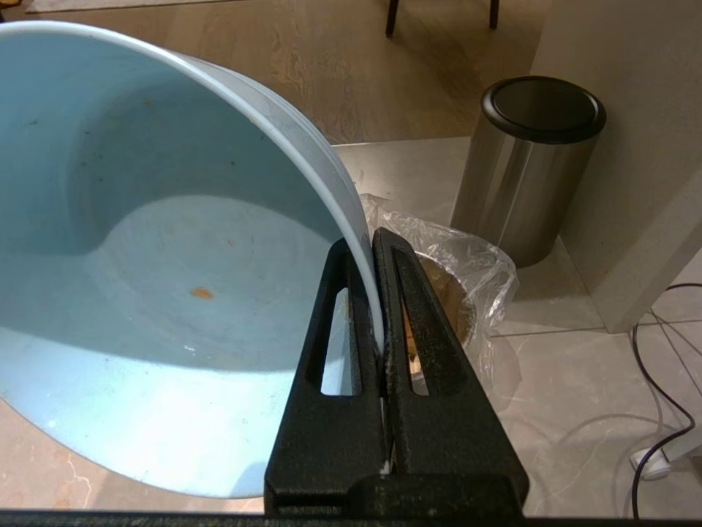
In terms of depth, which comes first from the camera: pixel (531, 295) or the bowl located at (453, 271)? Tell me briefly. Going with the bowl located at (453, 271).
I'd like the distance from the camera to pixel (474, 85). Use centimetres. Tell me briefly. 146.4 cm or so.
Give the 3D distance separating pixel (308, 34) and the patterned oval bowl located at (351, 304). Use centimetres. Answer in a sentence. I can't see the patterned oval bowl here.
